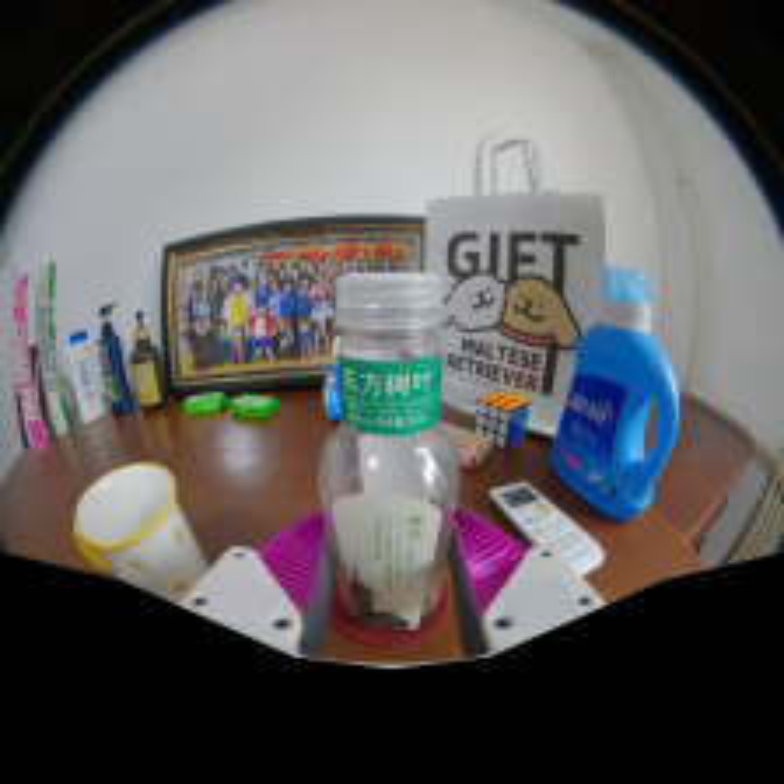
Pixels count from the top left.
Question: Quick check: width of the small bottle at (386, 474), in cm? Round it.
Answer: 5 cm.

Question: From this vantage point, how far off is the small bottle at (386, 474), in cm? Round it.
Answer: 10 cm.

